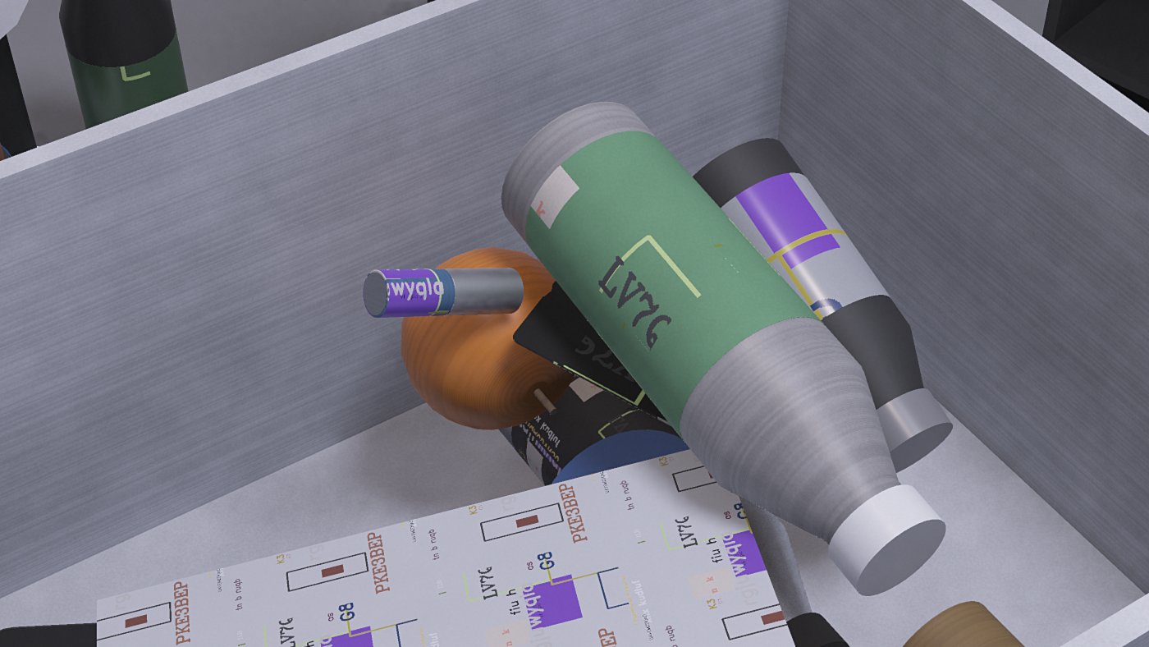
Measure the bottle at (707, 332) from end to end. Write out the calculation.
Actual size ≈ 17.5 cm
Endpoints: (533, 135), (917, 569)
Apparent size = sqrt((917 - 533)^2 + (569 - 135)^2) = 579 px
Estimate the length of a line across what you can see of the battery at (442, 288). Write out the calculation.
Actual size ≈ 1.4 cm
Endpoints: (442, 268), (443, 315)
Apparent size = sqrt((443 - 442)^2 + (315 - 268)^2) = 47 px
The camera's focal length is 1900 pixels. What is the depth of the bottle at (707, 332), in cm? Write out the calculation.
Distance from the camera = focal length * actual size / apparent size = 1900 * 17.5 / 579 = 57.4 cm
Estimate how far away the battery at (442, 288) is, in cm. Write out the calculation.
Distance from the camera = focal length * actual size / apparent size = 1900 * 1.4 / 47 = 56.6 cm
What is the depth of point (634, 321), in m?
0.55
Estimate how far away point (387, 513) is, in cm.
66.8
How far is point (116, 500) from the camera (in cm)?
64.6
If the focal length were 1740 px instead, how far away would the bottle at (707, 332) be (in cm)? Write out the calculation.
Distance from the camera = focal length * actual size / apparent size = 1740 * 17.5 / 579 = 52.6 cm
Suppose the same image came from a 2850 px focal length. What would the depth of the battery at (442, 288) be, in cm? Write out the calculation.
Distance from the camera = focal length * actual size / apparent size = 2850 * 1.4 / 47 = 84.9 cm
